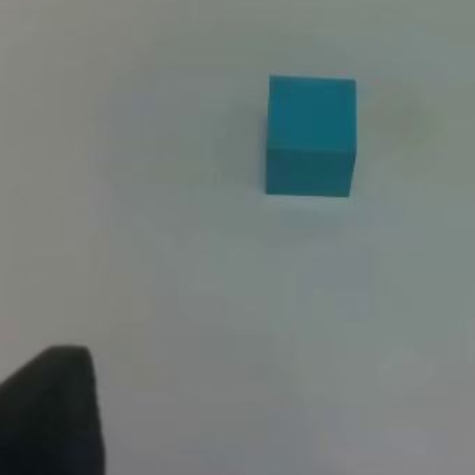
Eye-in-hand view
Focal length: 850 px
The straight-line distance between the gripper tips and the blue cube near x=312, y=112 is 25cm.
